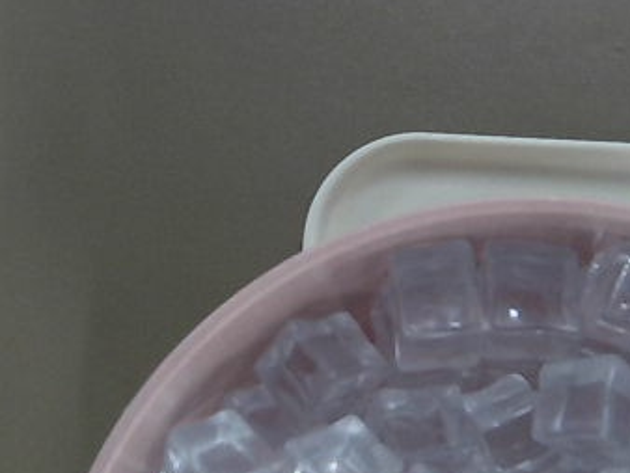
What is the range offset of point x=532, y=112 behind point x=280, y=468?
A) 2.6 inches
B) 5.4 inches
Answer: A) 2.6 inches
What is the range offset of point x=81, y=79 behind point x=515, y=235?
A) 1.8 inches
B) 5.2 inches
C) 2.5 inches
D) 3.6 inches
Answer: D) 3.6 inches
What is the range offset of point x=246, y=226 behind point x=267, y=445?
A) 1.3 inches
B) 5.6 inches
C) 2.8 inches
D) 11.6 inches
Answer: C) 2.8 inches
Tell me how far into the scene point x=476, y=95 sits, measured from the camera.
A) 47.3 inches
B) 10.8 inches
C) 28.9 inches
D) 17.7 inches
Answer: B) 10.8 inches
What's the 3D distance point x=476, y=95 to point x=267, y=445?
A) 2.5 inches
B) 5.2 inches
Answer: B) 5.2 inches
